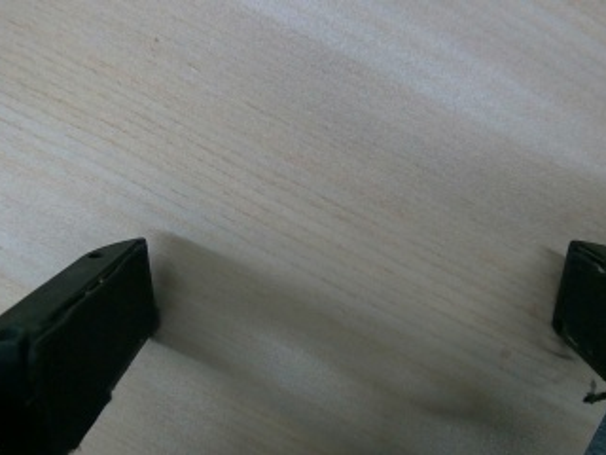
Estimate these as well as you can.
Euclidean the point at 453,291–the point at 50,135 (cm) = 11
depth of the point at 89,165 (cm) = 11
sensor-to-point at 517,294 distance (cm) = 10
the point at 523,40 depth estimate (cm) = 10
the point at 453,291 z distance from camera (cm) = 10
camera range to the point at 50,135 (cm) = 11
